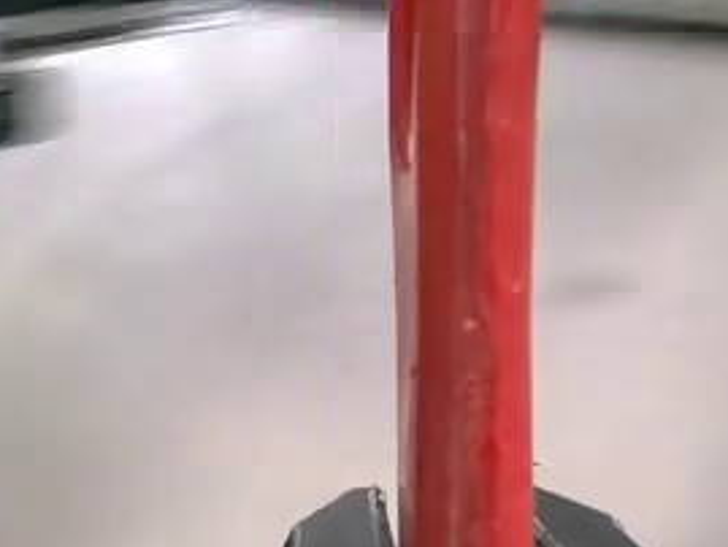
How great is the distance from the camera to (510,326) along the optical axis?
60 millimetres

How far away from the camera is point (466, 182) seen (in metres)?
0.060

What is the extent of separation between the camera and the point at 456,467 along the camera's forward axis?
0.194 feet

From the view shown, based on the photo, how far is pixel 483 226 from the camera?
0.196 feet

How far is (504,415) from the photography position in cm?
6.0

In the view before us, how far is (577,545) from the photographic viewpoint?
7.6cm

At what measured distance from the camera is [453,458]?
59mm
